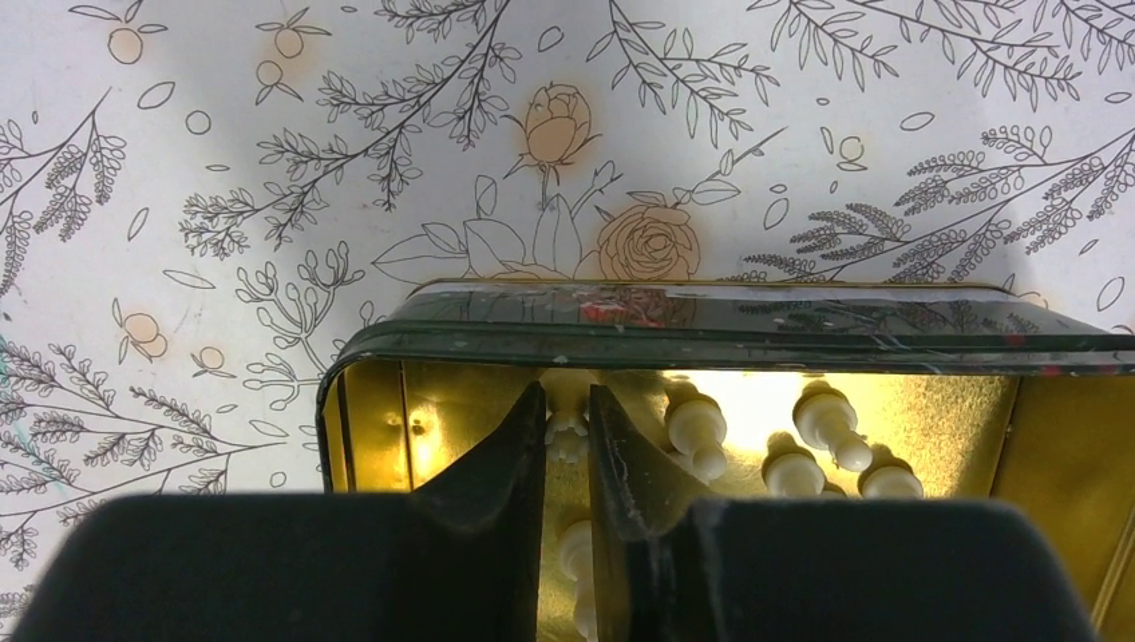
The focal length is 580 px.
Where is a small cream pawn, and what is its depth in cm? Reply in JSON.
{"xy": [825, 417], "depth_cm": 15.1}
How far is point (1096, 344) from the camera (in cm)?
10.7
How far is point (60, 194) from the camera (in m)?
0.150
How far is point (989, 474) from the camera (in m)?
0.164
